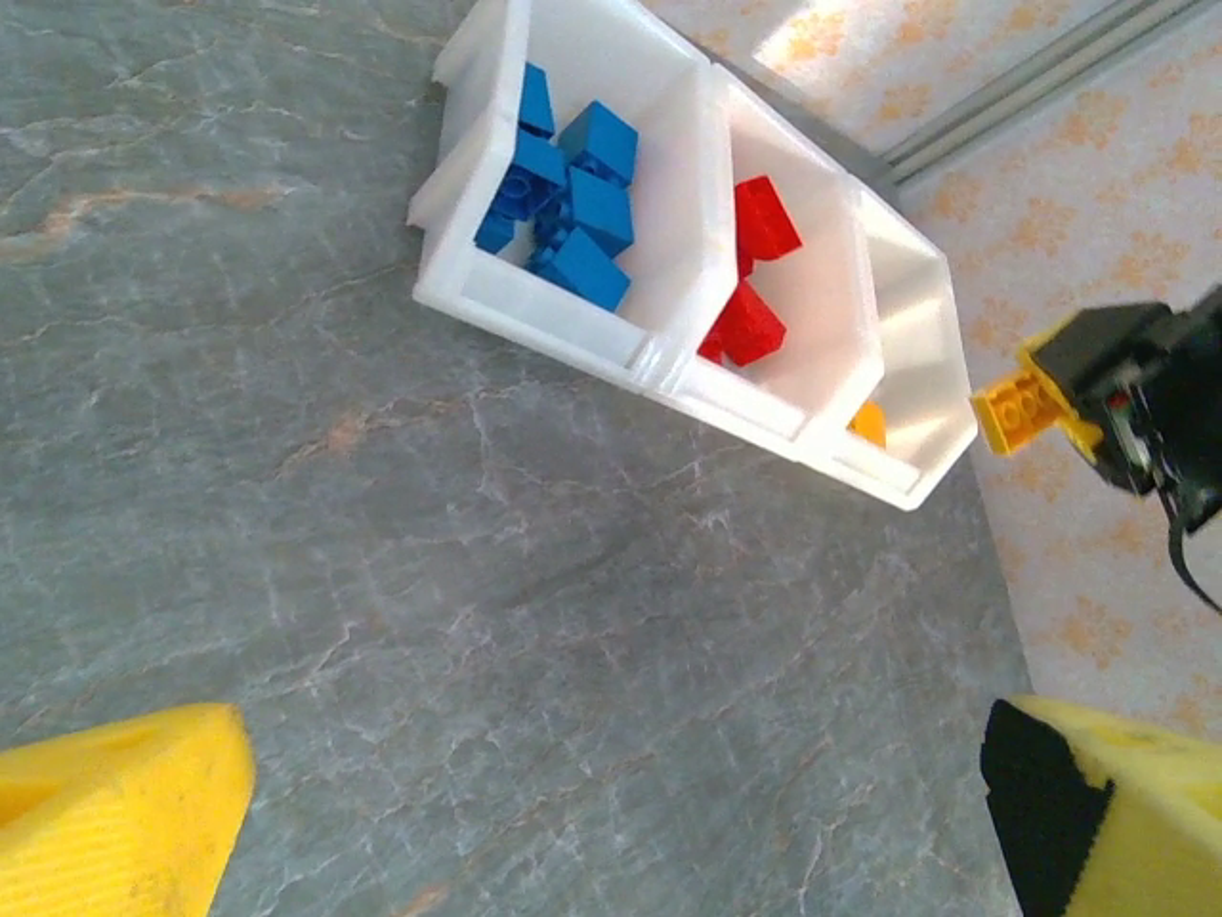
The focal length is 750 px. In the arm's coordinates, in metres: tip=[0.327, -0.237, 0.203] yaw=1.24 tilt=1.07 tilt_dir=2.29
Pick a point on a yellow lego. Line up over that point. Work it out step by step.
Yellow lego: pixel (1009, 409)
Going straight down, the gripper lands at: (199, 768)
Error right in the image ≈ 0.315 m
Error up in the image ≈ 0.170 m
Image right, in the arm's axes = (cos(yaw), sin(yaw)) = (cos(1.24), sin(1.24)) = (0.325, 0.946)
Image up, in the arm's axes = (-sin(yaw), cos(yaw)) = (-0.946, 0.325)
Move = error right × image right + error up × image up = 0.315 × (0.325, 0.946) + 0.170 × (-0.946, 0.325) = (-0.058, 0.353) m
New position = tip + move = (0.327, -0.237) + (-0.058, 0.353) = (0.269, 0.116) m
Length of the move = √((-0.058)² + 0.353²) = 0.358 m
Lined up before the move (within 0.02 m)? 0.358 ≥ 0.02, so no
